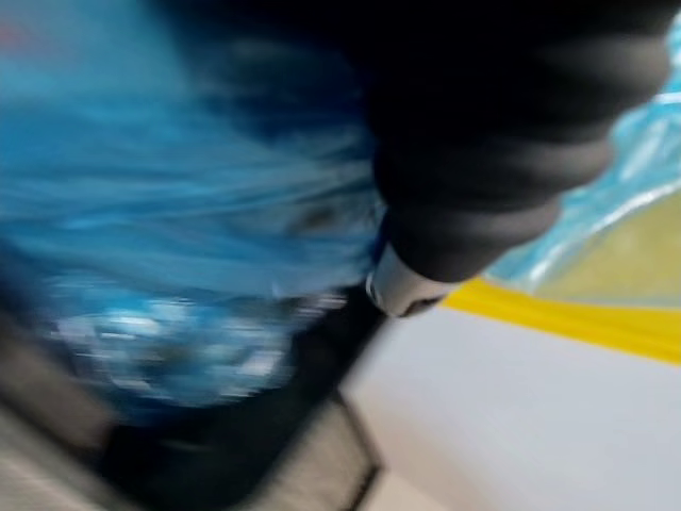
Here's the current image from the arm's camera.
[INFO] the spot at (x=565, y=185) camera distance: 75 mm
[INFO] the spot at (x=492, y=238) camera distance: 84 mm
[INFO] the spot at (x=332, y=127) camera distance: 88 mm
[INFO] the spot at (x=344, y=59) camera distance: 75 mm
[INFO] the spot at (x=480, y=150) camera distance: 64 mm
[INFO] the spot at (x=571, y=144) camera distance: 67 mm
